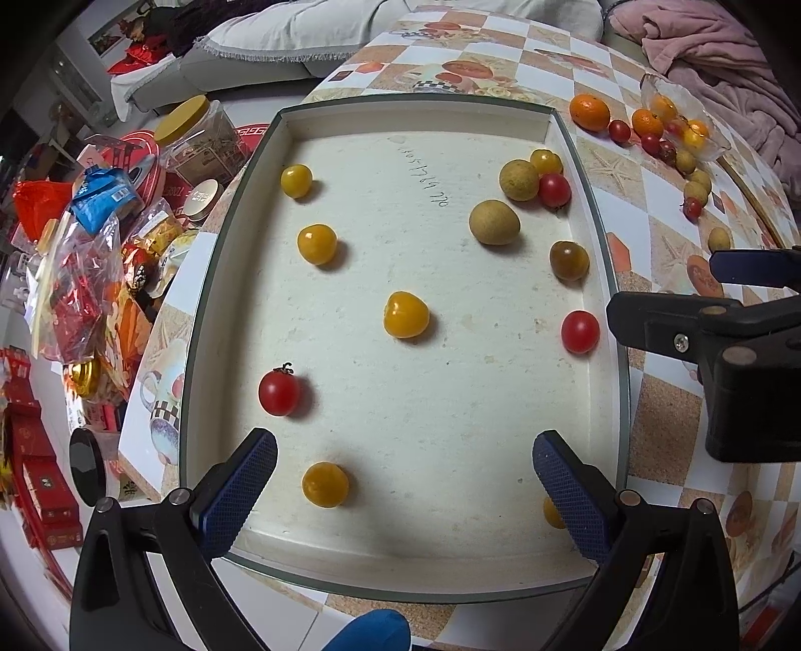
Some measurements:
Q1. How far back from the lens is the red cherry tomato @ <279, 387>? Roughly is fine.
A1. approximately 13 centimetres

Q2. Give me the width of the yellow tomato @ <404, 313>, please. Roughly is fine.
A2. approximately 2 centimetres

Q3. what is distance between the red cherry tomato @ <279, 387> and the yellow tomato @ <404, 313>
Roughly is fine.
A3. approximately 7 centimetres

Q4. How much distance separates the camera from the yellow tomato @ <404, 313>? Roughly is fine.
A4. approximately 14 centimetres

